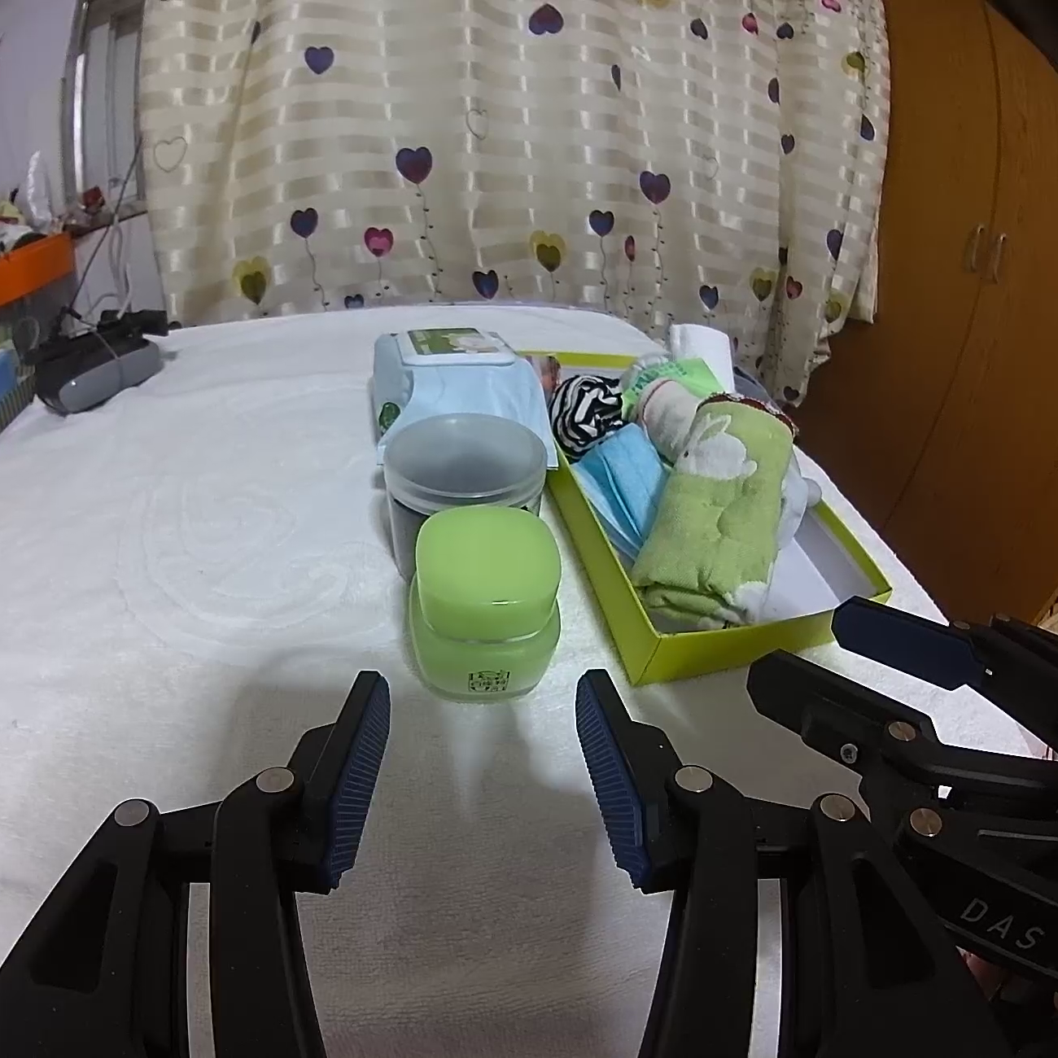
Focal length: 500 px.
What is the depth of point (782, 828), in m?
0.064
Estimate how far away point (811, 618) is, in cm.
18.3
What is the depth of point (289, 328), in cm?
49.6
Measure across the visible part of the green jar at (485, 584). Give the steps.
True span ~ 6.9 cm
Edge pixels: (485, 505), (485, 700)
Span in the image = 700 - 505 = 195 px
